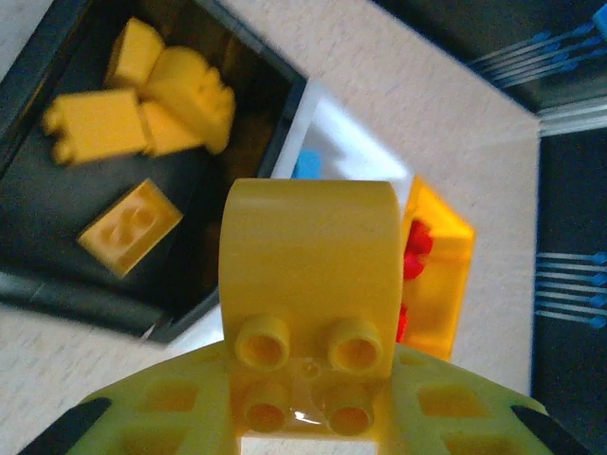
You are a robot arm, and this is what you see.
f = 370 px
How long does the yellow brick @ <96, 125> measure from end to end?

5.3 cm

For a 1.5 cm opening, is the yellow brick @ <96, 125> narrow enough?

No

